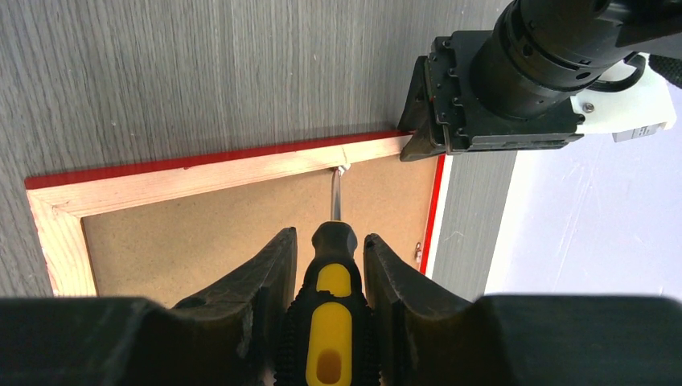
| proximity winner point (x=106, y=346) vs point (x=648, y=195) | point (x=106, y=346) |
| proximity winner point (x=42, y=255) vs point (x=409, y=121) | point (x=42, y=255) |
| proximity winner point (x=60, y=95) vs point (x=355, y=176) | point (x=60, y=95) |
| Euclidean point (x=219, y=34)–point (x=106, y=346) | 18.9 centimetres |
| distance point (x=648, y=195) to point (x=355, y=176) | 43.8 centimetres |
